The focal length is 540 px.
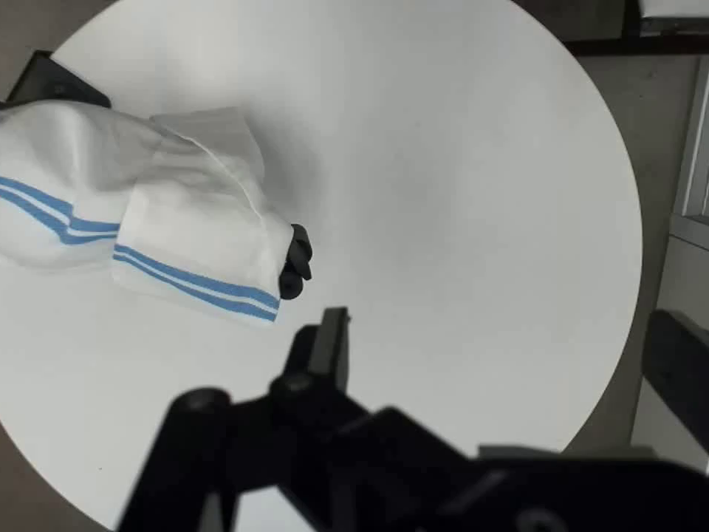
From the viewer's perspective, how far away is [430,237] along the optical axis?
710 mm

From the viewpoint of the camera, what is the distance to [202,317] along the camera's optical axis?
28.11 inches

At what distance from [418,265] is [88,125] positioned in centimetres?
43.3

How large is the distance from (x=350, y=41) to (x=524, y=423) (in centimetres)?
60.7

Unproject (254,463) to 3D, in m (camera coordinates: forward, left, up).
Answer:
(0.114, 0.021, -0.041)

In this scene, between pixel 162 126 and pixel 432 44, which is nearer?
pixel 162 126

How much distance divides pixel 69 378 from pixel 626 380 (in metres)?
1.65

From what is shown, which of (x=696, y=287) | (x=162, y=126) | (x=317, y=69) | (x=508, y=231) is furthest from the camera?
(x=696, y=287)

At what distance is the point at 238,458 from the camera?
4.32 inches

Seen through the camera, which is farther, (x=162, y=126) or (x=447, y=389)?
(x=447, y=389)

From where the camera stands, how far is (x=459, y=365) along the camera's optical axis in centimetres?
78.0

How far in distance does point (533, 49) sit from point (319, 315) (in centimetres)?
42.9

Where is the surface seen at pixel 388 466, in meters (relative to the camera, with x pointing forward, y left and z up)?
(0.086, -0.006, -0.032)

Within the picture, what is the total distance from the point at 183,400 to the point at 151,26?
0.59 meters

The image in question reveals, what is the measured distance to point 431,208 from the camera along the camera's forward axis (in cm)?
69.7

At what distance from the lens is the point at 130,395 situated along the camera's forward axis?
2.429 ft

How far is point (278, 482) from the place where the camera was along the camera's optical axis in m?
0.12

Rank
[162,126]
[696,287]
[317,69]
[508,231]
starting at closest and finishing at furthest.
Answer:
1. [162,126]
2. [317,69]
3. [508,231]
4. [696,287]

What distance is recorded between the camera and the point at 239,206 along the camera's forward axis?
1.335ft

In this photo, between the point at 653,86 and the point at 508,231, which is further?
the point at 653,86

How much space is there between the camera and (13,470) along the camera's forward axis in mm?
1595

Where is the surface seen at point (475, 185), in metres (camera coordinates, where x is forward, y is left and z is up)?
(0.693, -0.157, 0.104)

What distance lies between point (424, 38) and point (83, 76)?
1.239 feet
